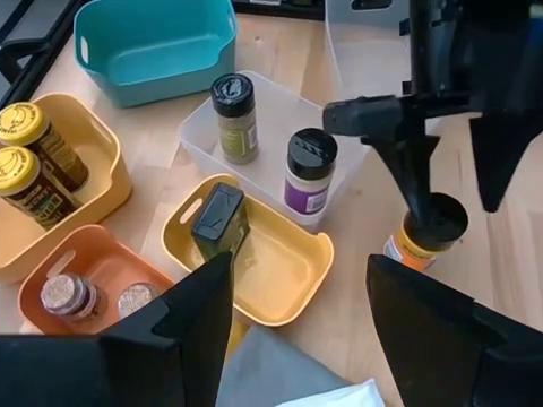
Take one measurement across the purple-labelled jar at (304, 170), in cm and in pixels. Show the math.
Actual size ≈ 4.1 cm
Endpoints: (287, 167), (332, 175)
Apparent size = √((332 − 287)² + (175 − 167)²) = 46 px
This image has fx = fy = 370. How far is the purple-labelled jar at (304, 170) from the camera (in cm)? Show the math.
Depth = focal length × actual size / apparent size = 370 × 4.1 / 46 = 33.0 cm
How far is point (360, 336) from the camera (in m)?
0.36
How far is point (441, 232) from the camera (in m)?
0.29
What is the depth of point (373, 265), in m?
0.10
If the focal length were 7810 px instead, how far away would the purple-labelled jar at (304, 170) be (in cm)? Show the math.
Depth = focal length × actual size / apparent size = 7810 × 4.1 / 46 = 696.1 cm
